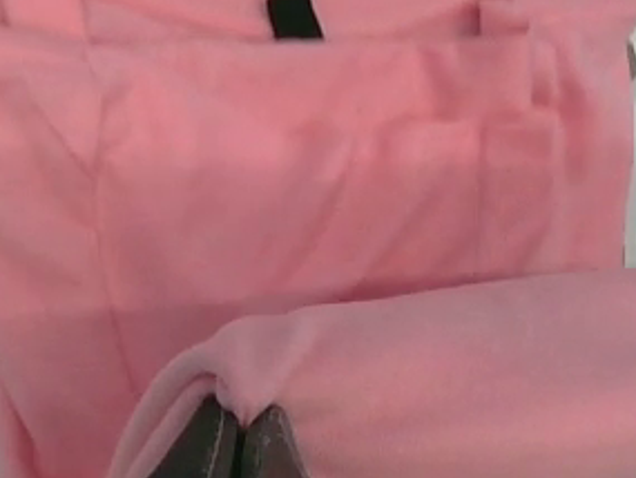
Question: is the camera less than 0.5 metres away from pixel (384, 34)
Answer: yes

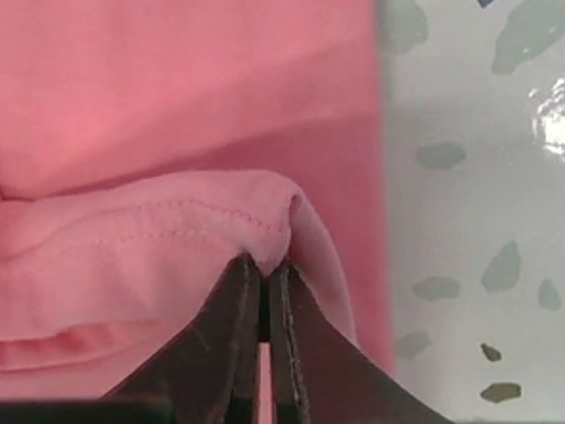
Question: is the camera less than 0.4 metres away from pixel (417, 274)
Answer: yes

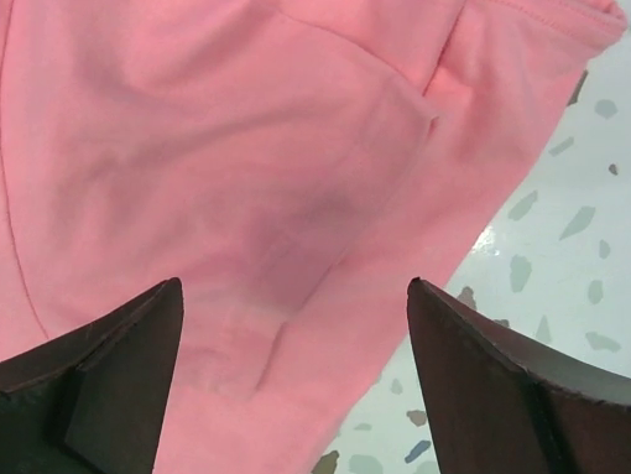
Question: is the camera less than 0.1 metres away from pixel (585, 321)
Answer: no

